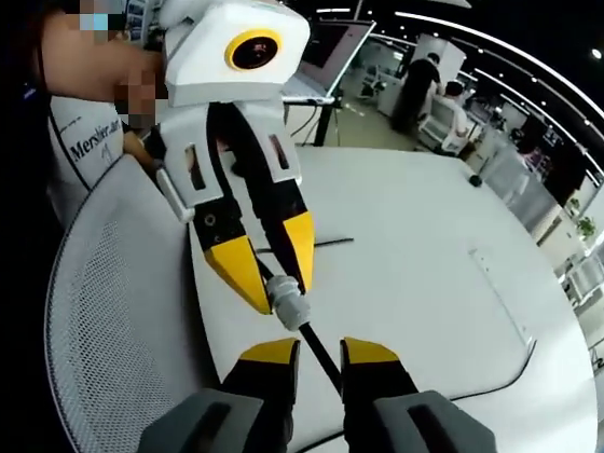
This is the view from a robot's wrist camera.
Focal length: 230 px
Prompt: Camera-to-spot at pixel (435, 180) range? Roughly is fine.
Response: 0.66m

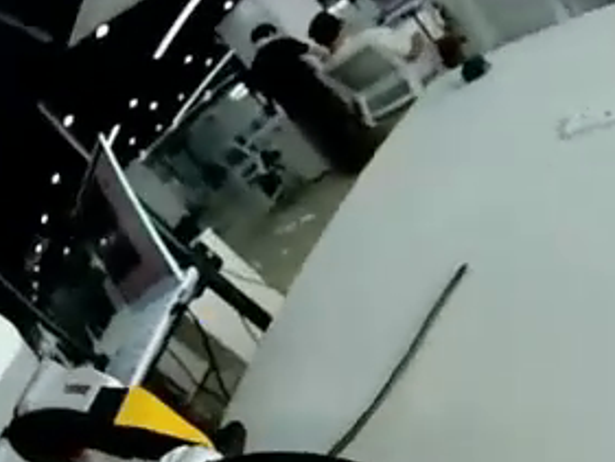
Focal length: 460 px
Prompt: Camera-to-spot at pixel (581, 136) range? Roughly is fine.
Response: 0.46m

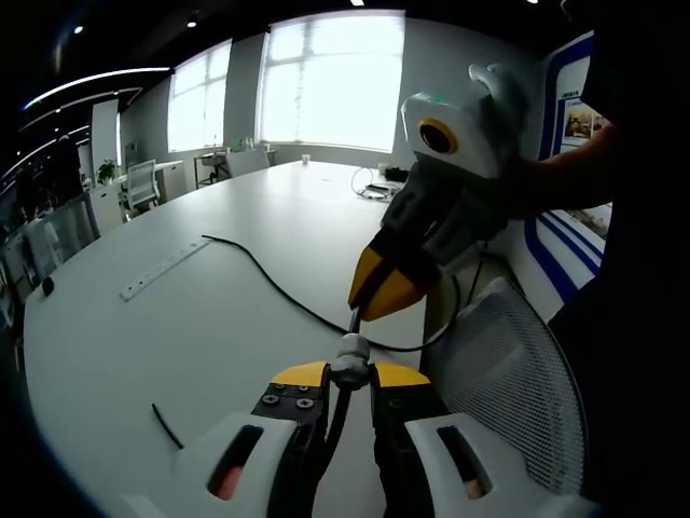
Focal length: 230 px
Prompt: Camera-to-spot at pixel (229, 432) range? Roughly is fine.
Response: 0.05m

